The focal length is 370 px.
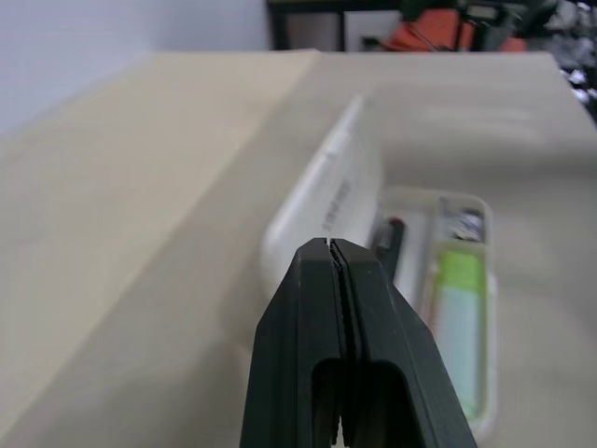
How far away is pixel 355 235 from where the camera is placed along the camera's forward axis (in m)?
0.241

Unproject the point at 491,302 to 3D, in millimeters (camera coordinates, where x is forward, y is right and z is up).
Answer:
(234, 124, -50)

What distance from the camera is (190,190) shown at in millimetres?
374

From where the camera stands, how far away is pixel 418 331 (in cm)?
6.5

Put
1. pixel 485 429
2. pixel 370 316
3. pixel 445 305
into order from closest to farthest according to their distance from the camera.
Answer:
1. pixel 370 316
2. pixel 485 429
3. pixel 445 305

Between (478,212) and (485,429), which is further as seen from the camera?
(478,212)

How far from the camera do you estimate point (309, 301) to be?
67 millimetres

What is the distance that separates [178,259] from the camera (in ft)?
0.976

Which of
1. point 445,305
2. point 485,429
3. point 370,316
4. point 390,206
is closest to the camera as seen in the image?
point 370,316

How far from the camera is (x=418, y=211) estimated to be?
0.304 metres

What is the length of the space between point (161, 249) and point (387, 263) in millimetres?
186

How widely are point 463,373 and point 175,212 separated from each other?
0.272m

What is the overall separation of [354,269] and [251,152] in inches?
14.50

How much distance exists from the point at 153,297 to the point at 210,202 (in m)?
0.118

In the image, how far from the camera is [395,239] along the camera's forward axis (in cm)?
26.7

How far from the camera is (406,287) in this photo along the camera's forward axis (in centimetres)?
24.7

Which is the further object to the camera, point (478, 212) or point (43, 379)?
point (478, 212)

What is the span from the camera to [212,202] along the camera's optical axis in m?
0.356

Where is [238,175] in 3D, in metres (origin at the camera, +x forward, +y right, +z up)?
(0.388, -0.063, 0.052)

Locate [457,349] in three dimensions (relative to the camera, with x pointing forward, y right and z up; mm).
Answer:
(208, 91, -71)

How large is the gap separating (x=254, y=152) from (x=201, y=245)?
15.5 cm

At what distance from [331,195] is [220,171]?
0.763 ft

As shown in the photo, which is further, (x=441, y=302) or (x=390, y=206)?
(x=390, y=206)
